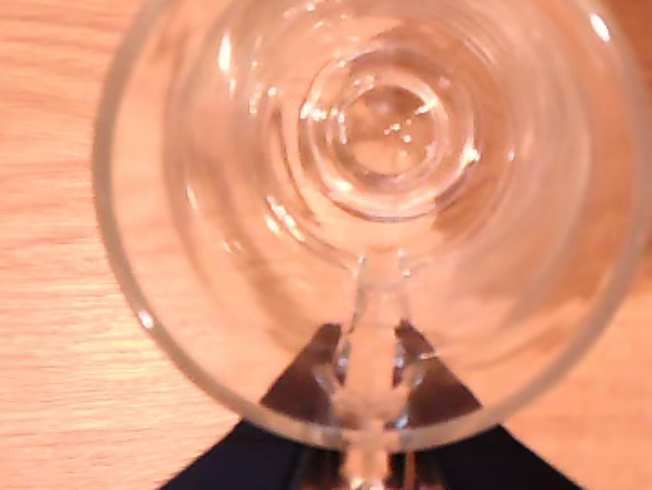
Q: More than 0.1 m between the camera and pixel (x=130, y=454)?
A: yes
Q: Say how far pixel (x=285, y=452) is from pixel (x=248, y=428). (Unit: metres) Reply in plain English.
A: About 0.008 m.
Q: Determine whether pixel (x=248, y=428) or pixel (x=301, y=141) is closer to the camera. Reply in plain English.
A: Going with pixel (x=248, y=428).
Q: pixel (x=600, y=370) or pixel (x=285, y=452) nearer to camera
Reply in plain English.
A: Should be pixel (x=285, y=452).
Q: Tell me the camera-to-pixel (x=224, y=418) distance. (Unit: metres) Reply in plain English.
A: Roughly 0.219 m.
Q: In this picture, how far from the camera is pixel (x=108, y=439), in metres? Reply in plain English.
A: It's about 0.224 m away.
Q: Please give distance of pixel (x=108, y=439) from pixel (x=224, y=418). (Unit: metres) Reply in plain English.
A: They're about 0.032 m apart.
